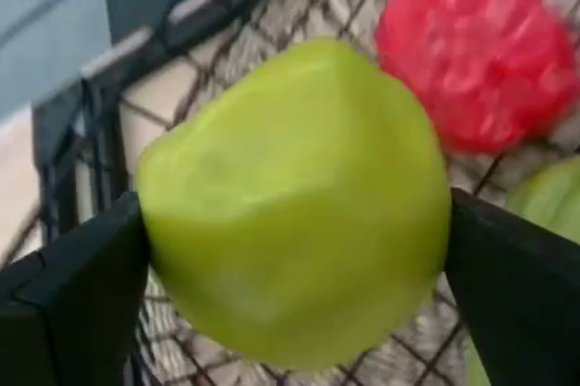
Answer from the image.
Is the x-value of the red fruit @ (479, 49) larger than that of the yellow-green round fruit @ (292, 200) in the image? yes
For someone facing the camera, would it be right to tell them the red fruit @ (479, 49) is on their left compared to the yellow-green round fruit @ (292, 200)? yes
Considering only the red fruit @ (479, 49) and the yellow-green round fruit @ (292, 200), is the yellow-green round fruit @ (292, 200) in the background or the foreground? the foreground
